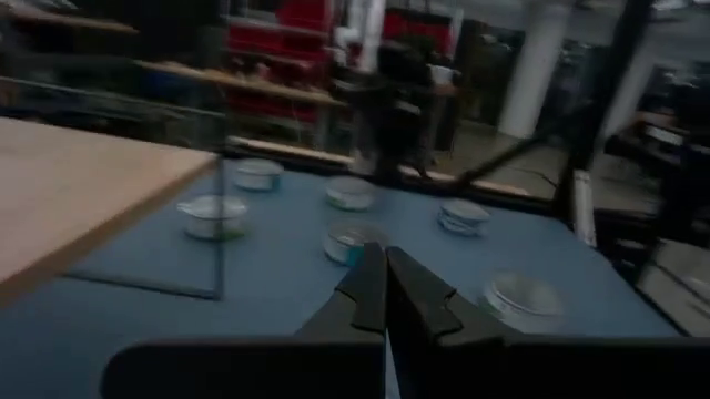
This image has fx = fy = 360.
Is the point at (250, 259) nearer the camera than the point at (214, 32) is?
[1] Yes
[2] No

1

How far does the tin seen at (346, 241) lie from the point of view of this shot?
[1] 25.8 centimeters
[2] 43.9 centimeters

2

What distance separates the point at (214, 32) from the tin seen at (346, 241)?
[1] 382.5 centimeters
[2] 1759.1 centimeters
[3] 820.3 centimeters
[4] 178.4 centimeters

1

